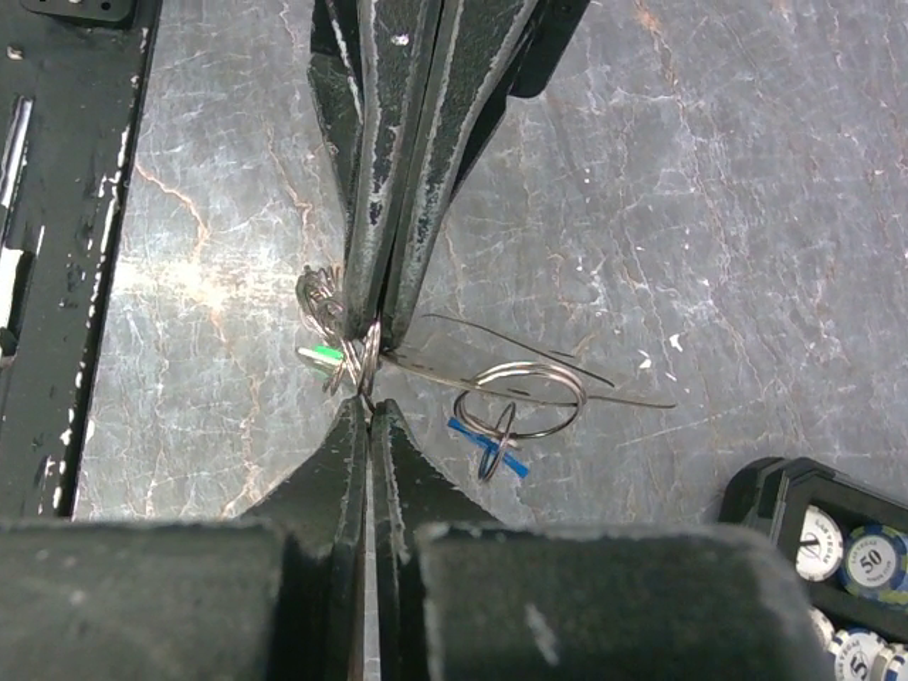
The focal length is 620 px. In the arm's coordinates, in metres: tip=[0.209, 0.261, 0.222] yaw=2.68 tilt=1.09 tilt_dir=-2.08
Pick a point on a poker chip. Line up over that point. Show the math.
Poker chip: pixel (854, 649)
Where the gripper would land: (341, 445)
Gap right in the picture ≈ 0.262 m
Gap up in the picture ≈ -0.103 m
Picture right, in the arm's axes = (cos(yaw), sin(yaw)) = (cos(2.68), sin(2.68)) = (-0.895, 0.445)
Picture up, in the arm's axes = (-sin(yaw), cos(yaw)) = (-0.445, -0.895)
Move = gap right * picture right + gap up * picture up = 0.262 * (-0.895, 0.445) + (-0.103) * (-0.445, -0.895) = (-0.189, 0.209) m
Goal = tip + move = (0.209, 0.261) + (-0.189, 0.209) = (0.020, 0.470) m
Length of the move = sqrt((-0.189)^2 + 0.209^2) = 0.282 m
Lined up before the move (within 0.02 m)? 0.282 >= 0.02, so no
